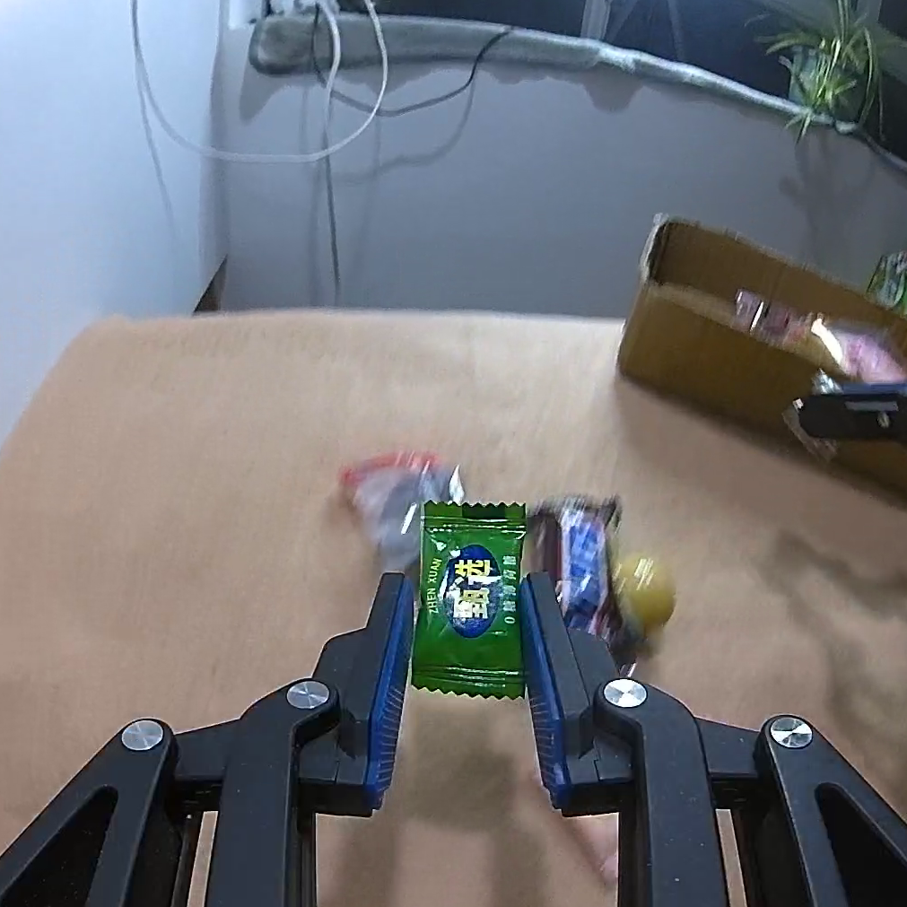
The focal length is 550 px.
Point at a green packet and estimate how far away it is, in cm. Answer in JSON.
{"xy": [468, 638], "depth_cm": 10.9}
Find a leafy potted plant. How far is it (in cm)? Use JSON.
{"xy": [832, 63], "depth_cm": 51.8}
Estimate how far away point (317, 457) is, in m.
0.243
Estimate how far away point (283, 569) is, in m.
0.198
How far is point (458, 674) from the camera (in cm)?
10.7
